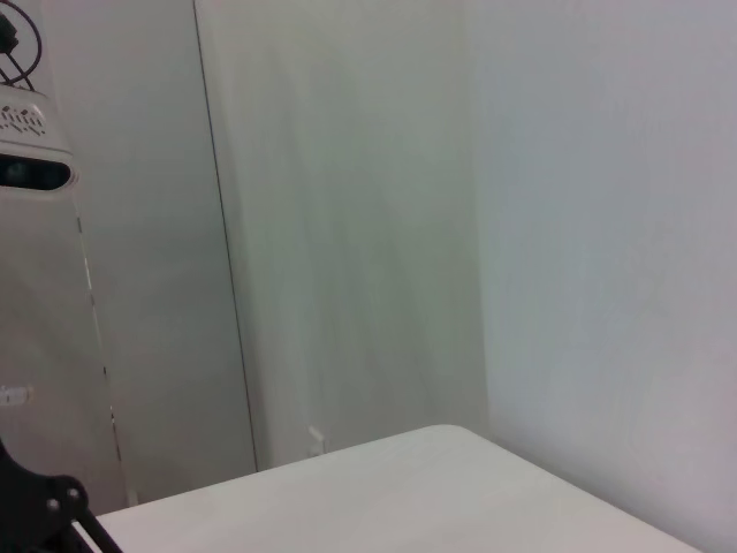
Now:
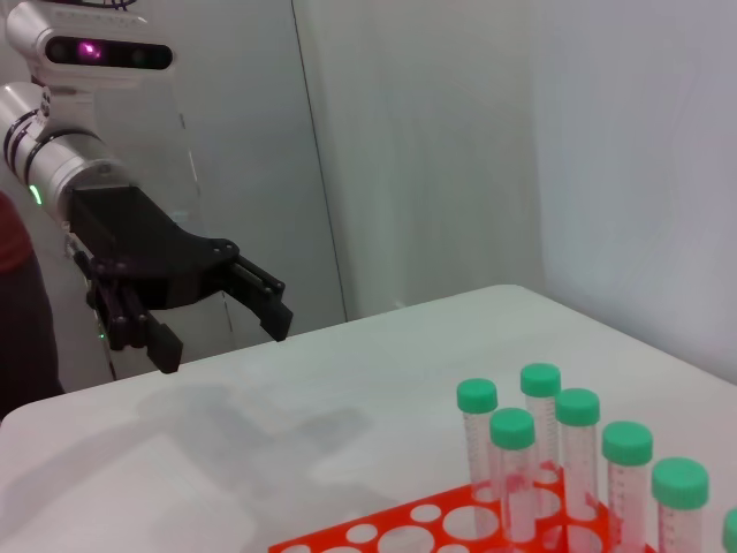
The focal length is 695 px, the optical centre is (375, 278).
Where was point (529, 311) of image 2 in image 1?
[479, 465]
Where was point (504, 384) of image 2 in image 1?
out of view
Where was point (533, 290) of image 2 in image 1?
[479, 436]
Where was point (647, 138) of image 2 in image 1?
[619, 261]
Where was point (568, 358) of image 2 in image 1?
[538, 537]
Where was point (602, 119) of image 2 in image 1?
[561, 237]
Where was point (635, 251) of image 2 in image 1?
[607, 395]
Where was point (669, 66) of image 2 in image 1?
[645, 177]
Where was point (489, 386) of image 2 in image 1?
out of view
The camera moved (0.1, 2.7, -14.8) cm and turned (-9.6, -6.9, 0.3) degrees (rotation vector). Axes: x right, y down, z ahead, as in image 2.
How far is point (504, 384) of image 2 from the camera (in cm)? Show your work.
Match in image 1: out of view, so can't triangulate
Depth ≈ 66.2 cm
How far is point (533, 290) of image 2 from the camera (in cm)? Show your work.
Match in image 1: (479, 436)
Lens distortion: small
Corrected for the turn = (479, 436) rotated by (9.6, 6.9, -0.3) degrees = (564, 319)
Shift in x = 564 − 533 = 31 px
Pixels from centre = 564 − 375 = 189 px
Depth = (focal length × move right − pixels from centre × move ahead) ÷ shift = (695 × 0.1 − 189 × (-14.8)) ÷ 31 = (69.5 − (-2797.2)) ÷ 31 = 2866.7 ÷ 31 = 92.5 cm
